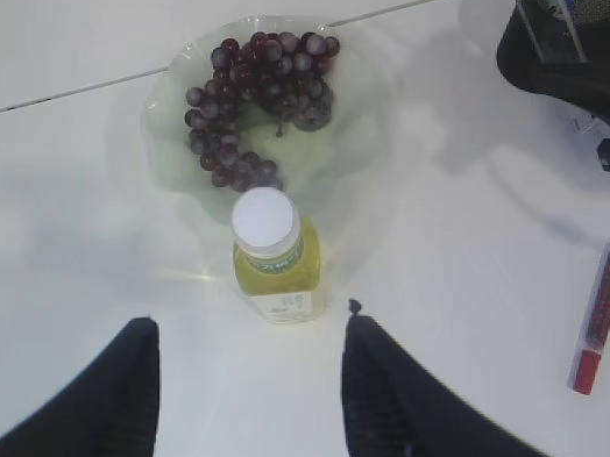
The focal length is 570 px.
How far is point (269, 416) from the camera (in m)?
0.49
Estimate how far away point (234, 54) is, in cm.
54.3
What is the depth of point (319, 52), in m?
0.53
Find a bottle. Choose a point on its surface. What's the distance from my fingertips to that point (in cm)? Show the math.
Where the fingertips would meet: at (250, 358), depth ≈ 12.0 cm
Bottle: at (276, 249), depth ≈ 33.7 cm
Forward = object depth - fingertip depth = 33.7 - 12.0 = 21.7 cm
Right of the fingertips ≈ 1.9 cm
Down from the fingertips ≈ -0.7 cm
Distance = sqrt(forward^2 + right^2 + down^2) = sqrt(21.7^2 + 1.9^2 + (-0.7)^2) = 21.8 cm
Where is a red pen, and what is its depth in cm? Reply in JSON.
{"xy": [591, 343], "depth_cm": 47.0}
